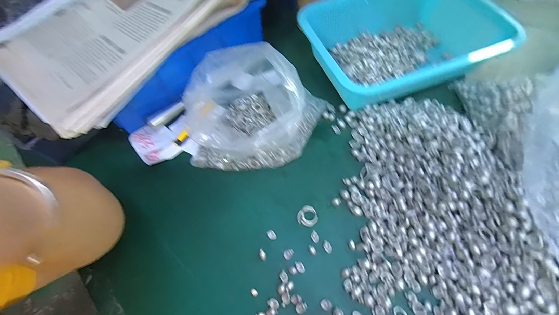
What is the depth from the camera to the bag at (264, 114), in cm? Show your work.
Edge pixels: (183, 104), (328, 105)
Actual size parallel to the image plane ≈ 18.6 cm
Apparent size = √((328 − 183)² + (105 − 104)²) = 145 px
Focal length ≈ 250 px
Distance from the camera = focal length × actual size ÷ apparent size = 250 × 18.6 ÷ 145 = 32.1 cm
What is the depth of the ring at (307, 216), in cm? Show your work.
Edge pixels: (307, 205), (307, 227)
Actual size parallel to the image plane ≈ 2.6 cm
Apparent size = 227 − 205 = 22 px
Distance from the camera = focal length × actual size ÷ apparent size = 250 × 2.6 ÷ 22 = 29.5 cm
